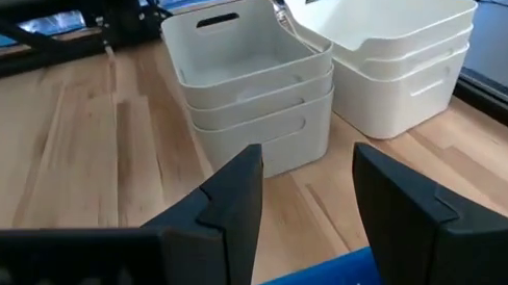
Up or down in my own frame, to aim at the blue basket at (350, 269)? Down
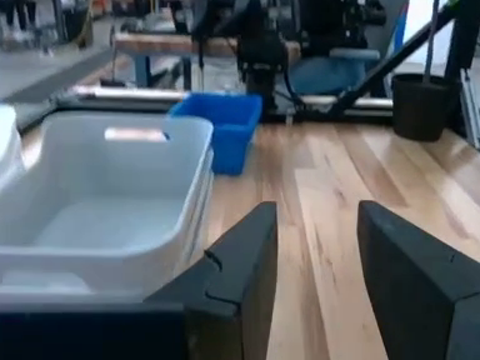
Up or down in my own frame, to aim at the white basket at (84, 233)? Down
